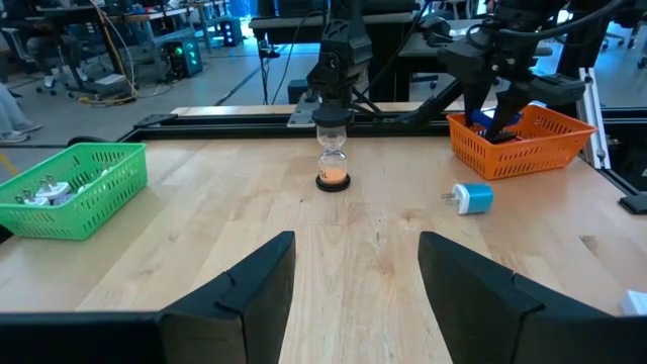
Measure the gap from the fingertips to the orange tray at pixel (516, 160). Report lengths in inches.
approx. 14.7 inches

